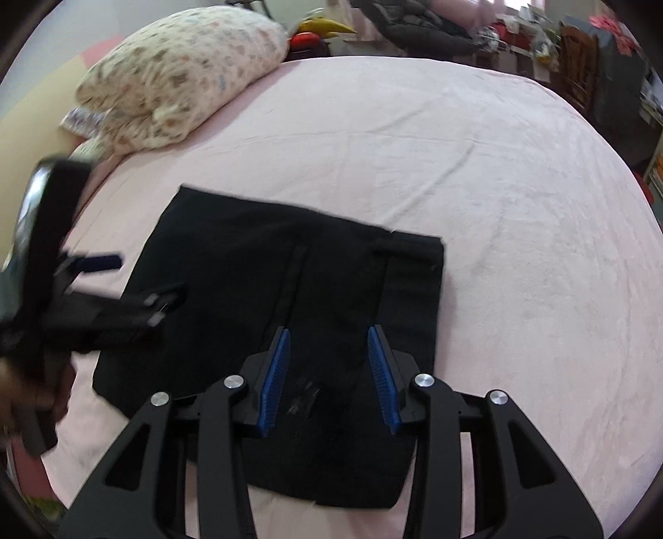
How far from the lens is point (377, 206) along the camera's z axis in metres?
0.282

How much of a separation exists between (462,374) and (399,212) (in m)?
0.180

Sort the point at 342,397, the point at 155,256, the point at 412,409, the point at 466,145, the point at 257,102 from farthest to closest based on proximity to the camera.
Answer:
1. the point at 257,102
2. the point at 466,145
3. the point at 155,256
4. the point at 342,397
5. the point at 412,409

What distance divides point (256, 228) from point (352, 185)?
0.140 metres

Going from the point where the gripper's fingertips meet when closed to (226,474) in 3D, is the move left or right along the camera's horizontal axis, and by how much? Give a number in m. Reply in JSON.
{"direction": "left", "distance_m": 0.025}

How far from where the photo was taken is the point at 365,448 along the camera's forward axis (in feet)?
0.431

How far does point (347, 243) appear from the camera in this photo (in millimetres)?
212

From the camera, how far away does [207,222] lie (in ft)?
0.791

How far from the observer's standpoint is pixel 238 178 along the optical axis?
354mm

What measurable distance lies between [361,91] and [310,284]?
51.2 cm

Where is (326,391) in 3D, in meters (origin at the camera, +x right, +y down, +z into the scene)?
(-0.003, 0.082, 0.159)

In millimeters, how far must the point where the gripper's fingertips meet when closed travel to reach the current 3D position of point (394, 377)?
53

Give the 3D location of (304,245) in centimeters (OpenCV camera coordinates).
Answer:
(-2.2, -2.2, 21.8)

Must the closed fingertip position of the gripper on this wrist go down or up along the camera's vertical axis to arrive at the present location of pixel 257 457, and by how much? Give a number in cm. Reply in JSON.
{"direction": "down", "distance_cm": 9.5}

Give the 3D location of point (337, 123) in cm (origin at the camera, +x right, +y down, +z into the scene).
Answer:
(1.3, -26.0, 39.8)

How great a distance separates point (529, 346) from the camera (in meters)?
0.170

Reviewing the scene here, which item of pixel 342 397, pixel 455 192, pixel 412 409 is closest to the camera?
pixel 412 409

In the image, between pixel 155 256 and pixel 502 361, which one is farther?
pixel 155 256

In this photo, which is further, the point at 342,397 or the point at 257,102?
the point at 257,102

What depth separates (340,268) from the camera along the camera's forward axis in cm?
20.0

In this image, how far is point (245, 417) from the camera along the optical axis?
0.209 feet

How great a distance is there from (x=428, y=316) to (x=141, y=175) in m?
0.633

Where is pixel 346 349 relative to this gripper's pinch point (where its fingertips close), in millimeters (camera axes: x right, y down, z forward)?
(10, 19, 44)

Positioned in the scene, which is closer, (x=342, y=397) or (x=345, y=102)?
(x=342, y=397)

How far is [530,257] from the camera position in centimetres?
21.3

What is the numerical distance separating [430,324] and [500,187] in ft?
0.780

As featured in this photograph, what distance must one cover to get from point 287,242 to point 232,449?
186mm
